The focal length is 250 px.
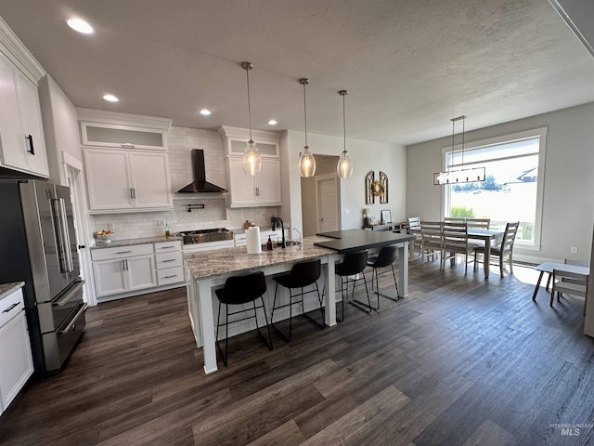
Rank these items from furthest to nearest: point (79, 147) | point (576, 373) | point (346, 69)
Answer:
1. point (79, 147)
2. point (346, 69)
3. point (576, 373)

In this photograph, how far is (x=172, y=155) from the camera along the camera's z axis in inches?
178

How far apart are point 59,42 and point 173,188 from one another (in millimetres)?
2588

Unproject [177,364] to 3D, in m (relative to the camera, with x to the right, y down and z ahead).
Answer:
(-1.09, 1.29, 2.24)

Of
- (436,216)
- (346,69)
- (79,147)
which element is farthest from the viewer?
(436,216)

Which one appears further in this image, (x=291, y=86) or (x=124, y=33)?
(x=291, y=86)

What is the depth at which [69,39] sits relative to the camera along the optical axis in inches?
82.5

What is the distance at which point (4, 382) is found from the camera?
171 cm

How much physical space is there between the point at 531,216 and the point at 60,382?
24.4 feet

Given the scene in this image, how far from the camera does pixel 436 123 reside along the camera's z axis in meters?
4.89

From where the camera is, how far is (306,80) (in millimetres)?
2920

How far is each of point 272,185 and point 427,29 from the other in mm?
3559

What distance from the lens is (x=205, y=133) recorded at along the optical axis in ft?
15.7

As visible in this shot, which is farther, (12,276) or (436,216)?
(436,216)

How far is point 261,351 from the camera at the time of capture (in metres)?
2.38

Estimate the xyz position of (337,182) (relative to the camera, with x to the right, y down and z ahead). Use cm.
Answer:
(98, -98, 593)

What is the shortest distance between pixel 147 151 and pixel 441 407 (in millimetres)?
4856

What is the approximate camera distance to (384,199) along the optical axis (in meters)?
6.66

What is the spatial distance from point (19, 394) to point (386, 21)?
4.18 metres

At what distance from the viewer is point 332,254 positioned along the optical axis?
8.92 ft

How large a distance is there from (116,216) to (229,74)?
3097 millimetres

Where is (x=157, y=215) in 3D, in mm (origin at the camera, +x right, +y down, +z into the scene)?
(-2525, -143, 4438)
